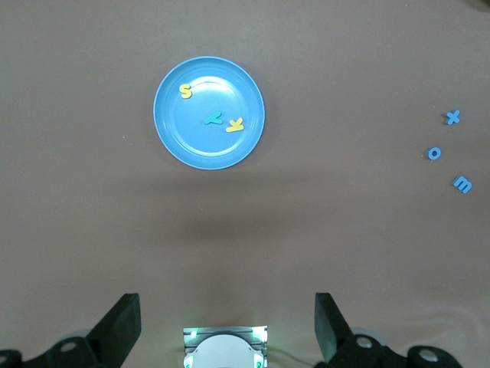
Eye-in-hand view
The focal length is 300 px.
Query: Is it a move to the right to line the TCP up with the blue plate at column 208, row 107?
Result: Nope.
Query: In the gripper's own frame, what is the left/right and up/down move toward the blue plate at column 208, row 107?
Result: Left by 2.4 in and up by 6.8 in.
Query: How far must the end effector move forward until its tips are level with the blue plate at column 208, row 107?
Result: 15.5 in.
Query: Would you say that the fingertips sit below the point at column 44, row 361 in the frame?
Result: Nope.
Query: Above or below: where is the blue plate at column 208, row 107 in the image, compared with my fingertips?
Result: Above.
